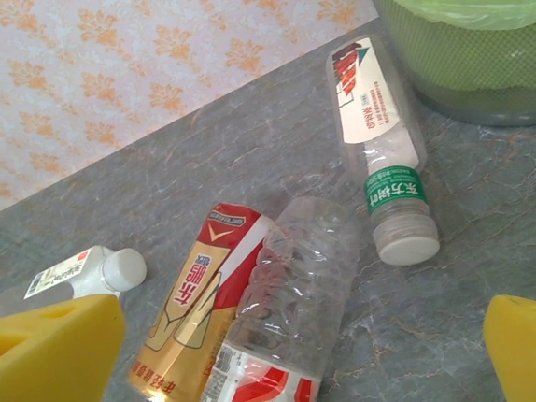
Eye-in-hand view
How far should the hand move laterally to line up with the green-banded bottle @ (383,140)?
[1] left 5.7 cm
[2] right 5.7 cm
2
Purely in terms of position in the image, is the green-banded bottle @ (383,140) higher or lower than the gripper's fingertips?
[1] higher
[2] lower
1
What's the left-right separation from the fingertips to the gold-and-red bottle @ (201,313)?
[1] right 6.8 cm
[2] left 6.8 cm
2
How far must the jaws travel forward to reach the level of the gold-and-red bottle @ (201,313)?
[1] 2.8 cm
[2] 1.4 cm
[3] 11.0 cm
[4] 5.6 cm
3
